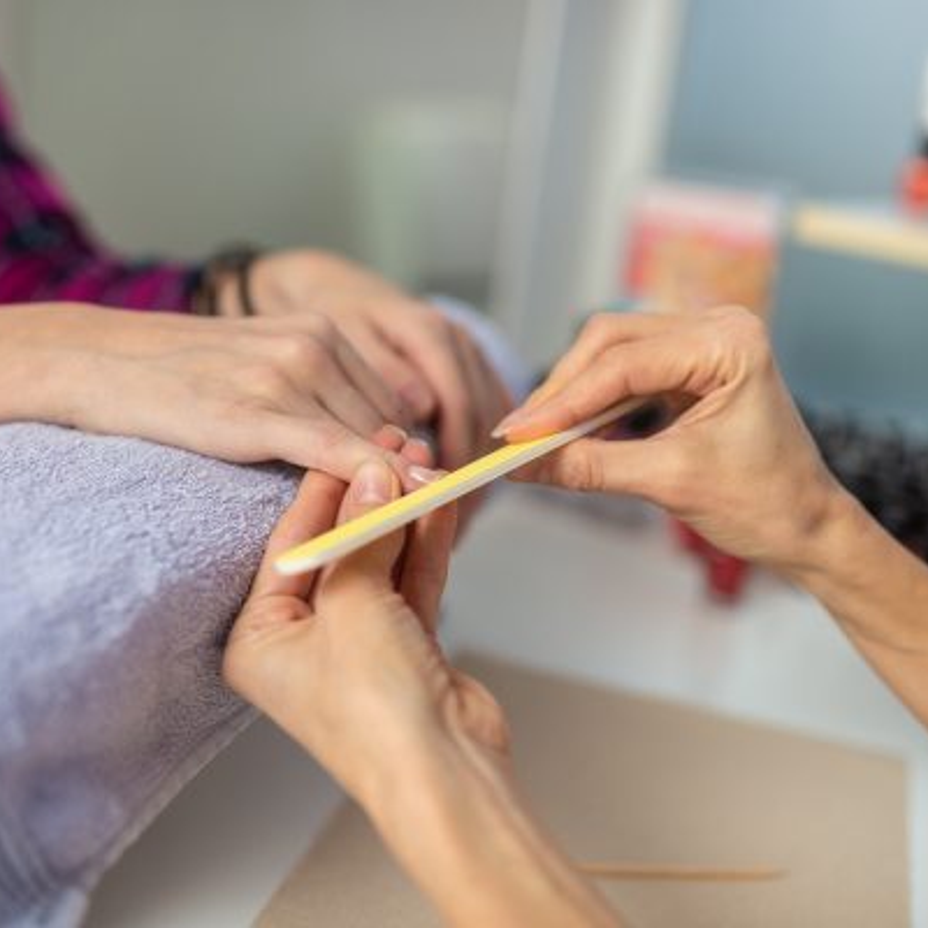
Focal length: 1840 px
Estimate how far from the lens the nail file at pixel (435, 495) is. Give it in centimetres.
67.9 cm.

